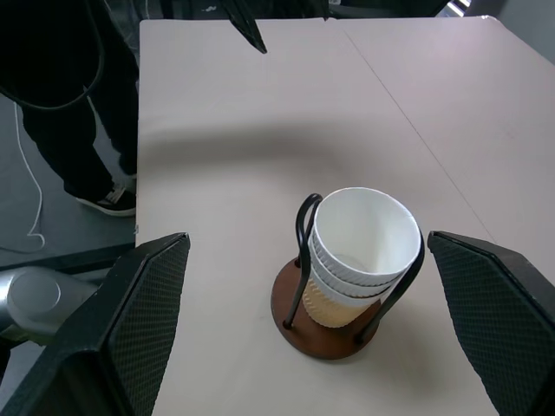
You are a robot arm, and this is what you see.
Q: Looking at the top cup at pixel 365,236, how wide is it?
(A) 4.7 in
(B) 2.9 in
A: B
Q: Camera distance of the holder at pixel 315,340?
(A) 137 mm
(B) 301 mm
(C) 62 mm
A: B
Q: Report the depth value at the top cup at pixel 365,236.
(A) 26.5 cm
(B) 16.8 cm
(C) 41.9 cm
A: A
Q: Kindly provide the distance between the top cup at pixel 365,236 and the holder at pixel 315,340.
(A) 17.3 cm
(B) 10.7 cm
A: B
